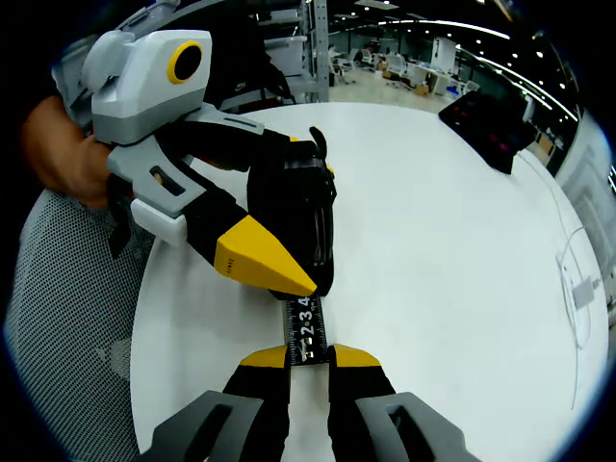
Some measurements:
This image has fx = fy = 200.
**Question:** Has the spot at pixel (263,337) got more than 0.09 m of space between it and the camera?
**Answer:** Yes

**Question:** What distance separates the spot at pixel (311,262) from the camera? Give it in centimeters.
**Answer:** Approximately 12.1 cm

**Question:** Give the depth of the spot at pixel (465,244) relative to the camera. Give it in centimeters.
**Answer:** Approximately 16.6 cm

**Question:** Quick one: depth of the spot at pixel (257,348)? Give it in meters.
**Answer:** Approximately 0.129 m

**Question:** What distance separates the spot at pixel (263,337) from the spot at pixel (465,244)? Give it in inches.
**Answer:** Approximately 8.2 in

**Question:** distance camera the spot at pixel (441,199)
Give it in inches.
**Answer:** Approximately 7.9 in

